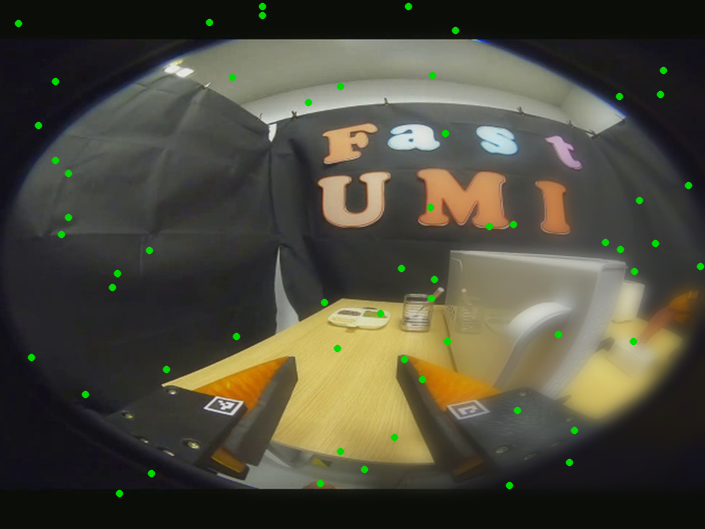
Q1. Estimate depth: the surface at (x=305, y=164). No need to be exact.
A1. From the lens, the surface at (x=305, y=164) is about 111 cm away.

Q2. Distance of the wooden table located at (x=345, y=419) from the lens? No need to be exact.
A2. In this image, the depth of the wooden table located at (x=345, y=419) is roughly 25 cm.

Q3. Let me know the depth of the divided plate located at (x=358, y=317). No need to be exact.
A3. From the lens, the divided plate located at (x=358, y=317) is about 69 cm away.

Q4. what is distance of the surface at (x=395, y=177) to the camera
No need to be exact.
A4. In this image, the depth of the surface at (x=395, y=177) is roughly 94 cm.

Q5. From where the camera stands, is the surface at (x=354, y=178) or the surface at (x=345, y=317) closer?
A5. For the surface at (x=354, y=178) versus the surface at (x=345, y=317), closer to the camera is the surface at (x=345, y=317).

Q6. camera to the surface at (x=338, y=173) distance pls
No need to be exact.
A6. By my estimate, the surface at (x=338, y=173) is 103 cm from the camera.

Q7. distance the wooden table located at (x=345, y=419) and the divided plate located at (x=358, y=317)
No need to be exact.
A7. The segment joining the wooden table located at (x=345, y=419) and the divided plate located at (x=358, y=317) has a length of 44 cm.

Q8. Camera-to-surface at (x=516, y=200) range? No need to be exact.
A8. Along the camera's viewing axis, the surface at (x=516, y=200) is 77 cm out.

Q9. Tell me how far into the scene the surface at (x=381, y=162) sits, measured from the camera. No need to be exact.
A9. Along the camera's viewing axis, the surface at (x=381, y=162) is 96 cm out.

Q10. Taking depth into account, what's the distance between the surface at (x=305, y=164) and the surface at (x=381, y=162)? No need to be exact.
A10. The estimated distance from the surface at (x=381, y=162) to the surface at (x=305, y=164) is 40 cm.

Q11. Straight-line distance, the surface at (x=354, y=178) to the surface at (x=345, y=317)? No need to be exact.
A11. The segment joining the surface at (x=354, y=178) and the surface at (x=345, y=317) has a length of 70 cm.

